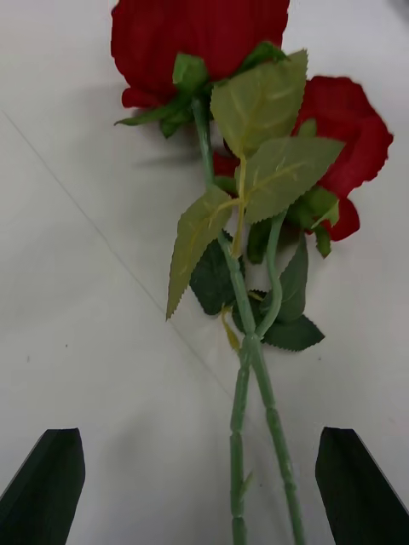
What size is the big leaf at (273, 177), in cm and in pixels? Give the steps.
Real size ≈ 4.2 cm
Edge pixels: (245, 200), (321, 138)
Size in pixels = √((321 − 245)² + (200 − 138)²) = 98 px
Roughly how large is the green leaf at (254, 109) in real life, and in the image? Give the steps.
Real size ≈ 4.2 cm
Edge pixels: (219, 127), (304, 84)
Size in pixels = √((304 − 219)² + (127 − 84)²) = 95 px
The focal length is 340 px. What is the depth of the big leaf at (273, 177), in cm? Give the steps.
Distance = focal length × real size / size in pixels = 340 × 4.2 / 98 = 14.6 cm
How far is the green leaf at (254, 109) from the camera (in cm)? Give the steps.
Distance = focal length × real size / size in pixels = 340 × 4.2 / 95 = 15.0 cm
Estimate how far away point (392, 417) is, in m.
0.199
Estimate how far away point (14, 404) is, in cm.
13.6
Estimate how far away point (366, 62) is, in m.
0.310
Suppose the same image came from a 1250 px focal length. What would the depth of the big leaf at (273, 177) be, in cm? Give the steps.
Distance = focal length × real size / size in pixels = 1250 × 4.2 / 98 = 53.6 cm
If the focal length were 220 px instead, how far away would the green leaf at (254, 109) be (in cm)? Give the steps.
Distance = focal length × real size / size in pixels = 220 × 4.2 / 95 = 9.7 cm
